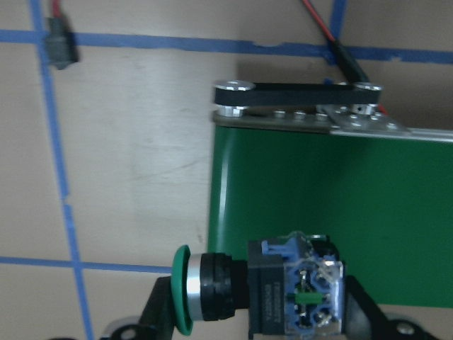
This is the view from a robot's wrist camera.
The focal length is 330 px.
In a straight line, how far is the held green button at x=262, y=293 from the fingertips, in mm? No need to be exact. Digits only.
31
